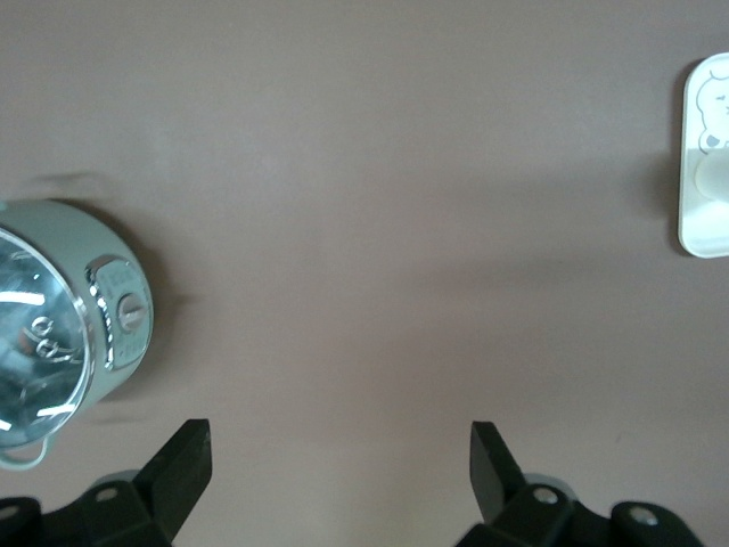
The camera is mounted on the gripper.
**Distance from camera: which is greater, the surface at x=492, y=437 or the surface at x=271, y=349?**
The surface at x=271, y=349

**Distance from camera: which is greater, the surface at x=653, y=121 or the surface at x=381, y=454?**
The surface at x=381, y=454

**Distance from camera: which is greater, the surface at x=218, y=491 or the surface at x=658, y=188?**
The surface at x=218, y=491

